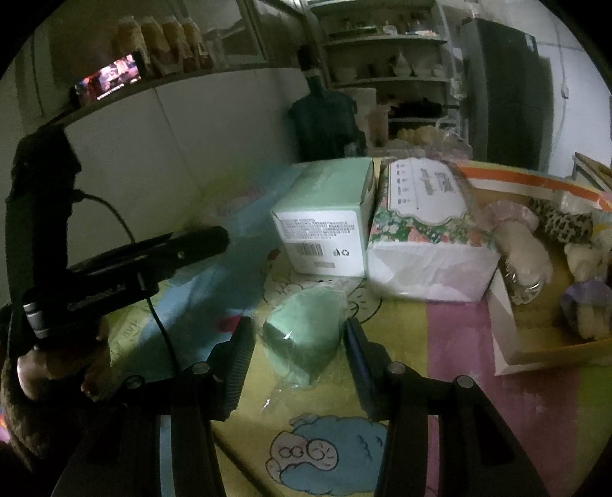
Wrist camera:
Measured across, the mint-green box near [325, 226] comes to 6.8 centimeters.
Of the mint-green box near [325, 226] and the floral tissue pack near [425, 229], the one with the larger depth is the mint-green box.
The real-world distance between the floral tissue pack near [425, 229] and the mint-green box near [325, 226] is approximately 6.5 centimeters.
